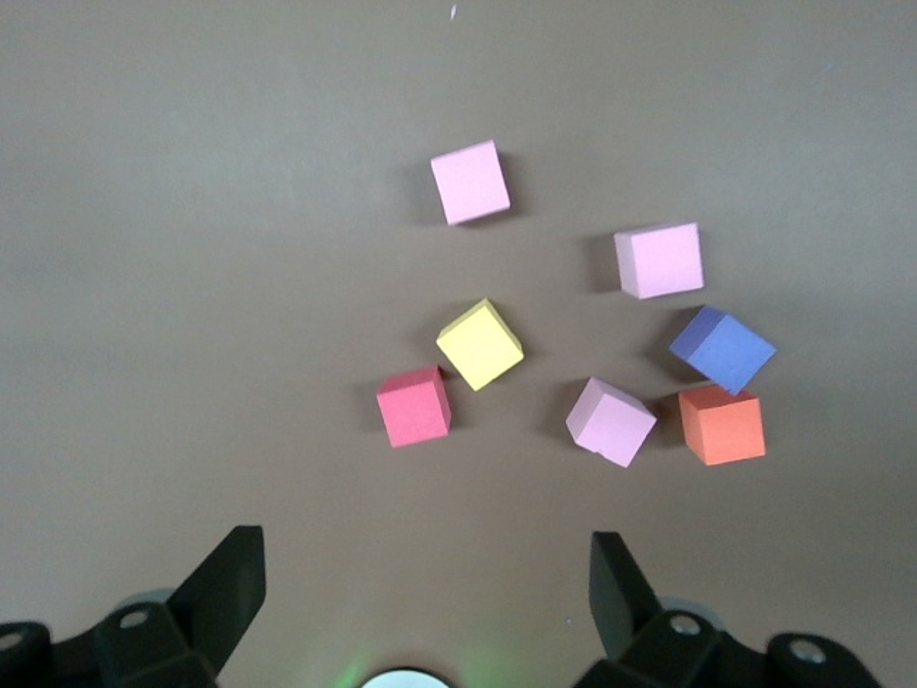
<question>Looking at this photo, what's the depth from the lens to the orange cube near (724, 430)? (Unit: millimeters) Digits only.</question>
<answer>550</answer>
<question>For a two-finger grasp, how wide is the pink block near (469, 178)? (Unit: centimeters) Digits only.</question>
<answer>5.9</answer>
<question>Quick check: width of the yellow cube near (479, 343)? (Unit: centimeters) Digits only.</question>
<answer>6.3</answer>
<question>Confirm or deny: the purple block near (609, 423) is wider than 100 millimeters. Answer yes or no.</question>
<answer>no</answer>
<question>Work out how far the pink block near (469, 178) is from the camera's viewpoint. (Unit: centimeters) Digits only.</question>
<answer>50.6</answer>
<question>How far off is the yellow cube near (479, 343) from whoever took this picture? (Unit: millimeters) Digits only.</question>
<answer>542</answer>
